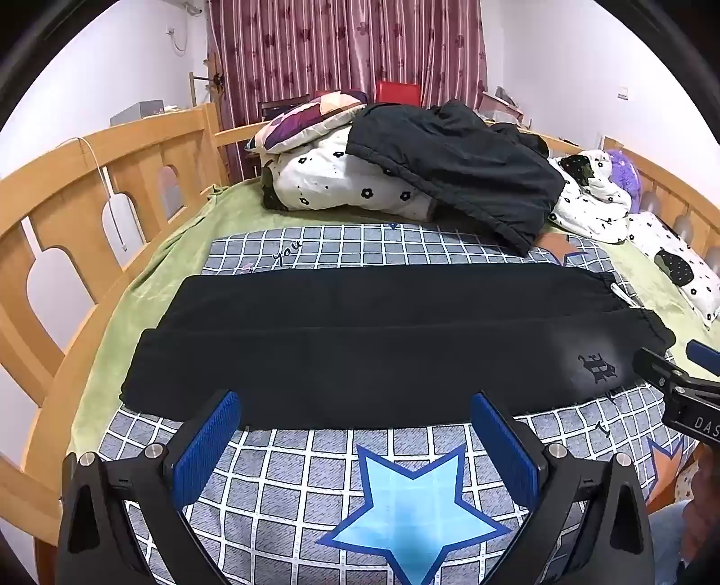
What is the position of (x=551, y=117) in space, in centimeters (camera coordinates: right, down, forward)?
(145.8, -145.3, 126.8)

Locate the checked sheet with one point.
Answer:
(288, 477)

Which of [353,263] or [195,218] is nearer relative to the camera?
[353,263]

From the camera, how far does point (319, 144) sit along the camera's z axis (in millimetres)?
626

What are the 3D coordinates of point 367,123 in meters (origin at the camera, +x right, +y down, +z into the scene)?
(0.029, -0.439, 0.533)

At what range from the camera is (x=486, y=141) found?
497 millimetres

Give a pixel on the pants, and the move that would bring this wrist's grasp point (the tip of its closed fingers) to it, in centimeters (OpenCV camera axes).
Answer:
[360, 342], offset (0.7, 0.3, 21.9)

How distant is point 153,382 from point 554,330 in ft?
1.891

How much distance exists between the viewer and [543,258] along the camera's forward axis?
522 mm

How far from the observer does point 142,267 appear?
52.7 cm

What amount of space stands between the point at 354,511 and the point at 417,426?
0.373ft

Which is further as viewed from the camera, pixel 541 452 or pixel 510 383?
pixel 510 383

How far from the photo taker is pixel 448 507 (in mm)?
205

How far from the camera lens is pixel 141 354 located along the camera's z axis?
0.319 meters

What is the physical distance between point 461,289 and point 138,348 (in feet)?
1.721

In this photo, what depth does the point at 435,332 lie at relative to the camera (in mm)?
353

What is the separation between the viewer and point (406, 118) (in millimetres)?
537

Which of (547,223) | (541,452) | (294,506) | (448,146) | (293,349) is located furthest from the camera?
(547,223)

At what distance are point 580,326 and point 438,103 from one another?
240.4cm
